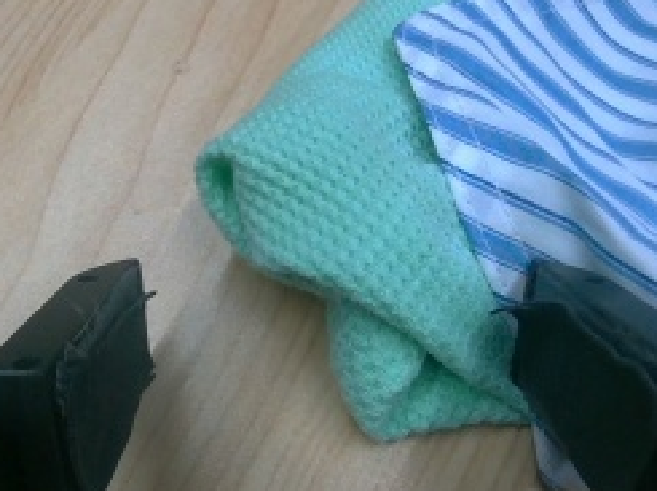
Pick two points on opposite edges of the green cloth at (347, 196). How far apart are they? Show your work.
True span: about 7.8 cm
Endpoints: (325, 38), (382, 439)
Apparent span = sqrt((382 - 325)^2 + (439 - 38)^2) = 405 px
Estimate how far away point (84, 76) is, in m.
0.135
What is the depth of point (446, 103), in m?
0.100
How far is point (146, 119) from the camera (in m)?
0.131
